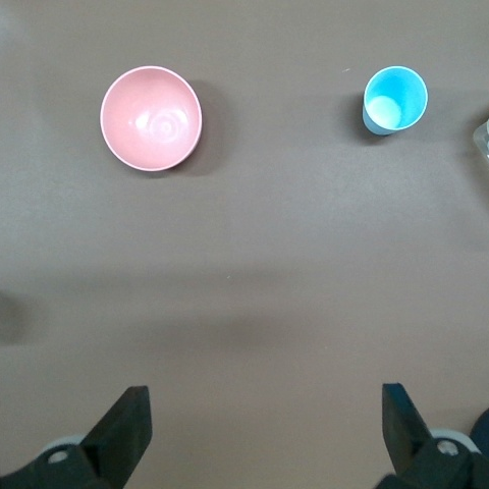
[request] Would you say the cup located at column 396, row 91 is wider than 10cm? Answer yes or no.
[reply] No.
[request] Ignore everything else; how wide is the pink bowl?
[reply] Close to 13.3cm.
